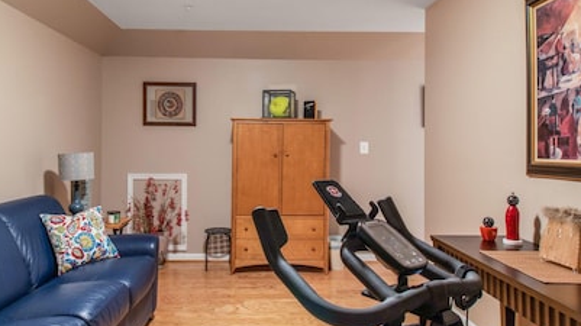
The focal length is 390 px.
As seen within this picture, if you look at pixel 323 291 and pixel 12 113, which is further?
pixel 323 291

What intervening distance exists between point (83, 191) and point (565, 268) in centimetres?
324

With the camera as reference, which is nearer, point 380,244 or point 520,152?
point 380,244

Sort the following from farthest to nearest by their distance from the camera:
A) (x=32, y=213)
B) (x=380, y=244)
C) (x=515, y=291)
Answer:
1. (x=32, y=213)
2. (x=515, y=291)
3. (x=380, y=244)

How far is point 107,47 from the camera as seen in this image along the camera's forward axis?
4.18 m

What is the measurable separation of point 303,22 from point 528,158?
2341 mm

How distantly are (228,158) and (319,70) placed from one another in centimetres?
147

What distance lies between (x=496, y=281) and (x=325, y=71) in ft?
10.7

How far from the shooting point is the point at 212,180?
4477mm

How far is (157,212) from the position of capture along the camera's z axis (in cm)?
442

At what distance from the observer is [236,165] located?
4.00 meters

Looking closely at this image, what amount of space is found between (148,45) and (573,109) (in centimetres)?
385

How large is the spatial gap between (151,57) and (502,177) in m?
3.74

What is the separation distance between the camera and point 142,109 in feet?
14.5

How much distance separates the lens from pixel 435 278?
0.92 m

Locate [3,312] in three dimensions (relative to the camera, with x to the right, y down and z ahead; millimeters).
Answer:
(-1423, 738, 1853)

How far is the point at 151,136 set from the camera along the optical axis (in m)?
4.44

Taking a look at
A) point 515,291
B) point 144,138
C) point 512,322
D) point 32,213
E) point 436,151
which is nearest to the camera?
point 515,291

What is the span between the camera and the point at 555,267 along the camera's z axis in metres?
1.67

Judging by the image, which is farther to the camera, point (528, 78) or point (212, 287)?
point (212, 287)

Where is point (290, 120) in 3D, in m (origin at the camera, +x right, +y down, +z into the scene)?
(-0.01, -0.44, 4.05)

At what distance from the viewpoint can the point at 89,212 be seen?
2717 mm

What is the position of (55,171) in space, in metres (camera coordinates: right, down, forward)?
(-2.09, 0.08, 3.34)
